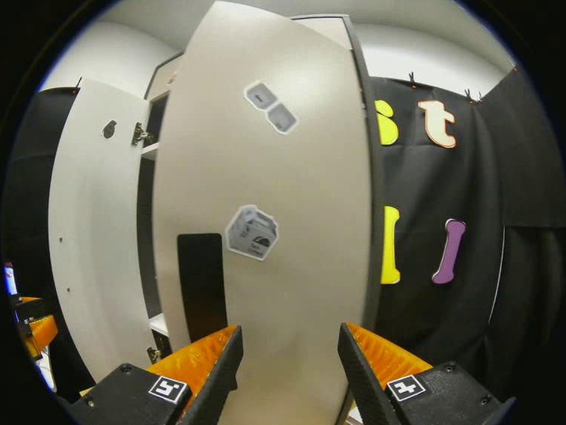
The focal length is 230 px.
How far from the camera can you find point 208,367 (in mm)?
81

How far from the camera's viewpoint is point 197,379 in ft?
0.222

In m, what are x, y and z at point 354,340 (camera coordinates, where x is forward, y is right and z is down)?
(0.106, 0.042, 0.082)

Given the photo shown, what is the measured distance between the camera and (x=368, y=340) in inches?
4.13

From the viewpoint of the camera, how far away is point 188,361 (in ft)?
0.269

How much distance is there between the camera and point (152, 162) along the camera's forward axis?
0.474 metres

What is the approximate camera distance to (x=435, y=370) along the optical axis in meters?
0.055

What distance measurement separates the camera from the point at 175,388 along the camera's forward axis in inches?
2.02

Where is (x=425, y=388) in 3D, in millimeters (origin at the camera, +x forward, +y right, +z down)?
(44, 58, 73)

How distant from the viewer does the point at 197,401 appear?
5.1cm

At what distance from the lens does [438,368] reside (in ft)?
0.182
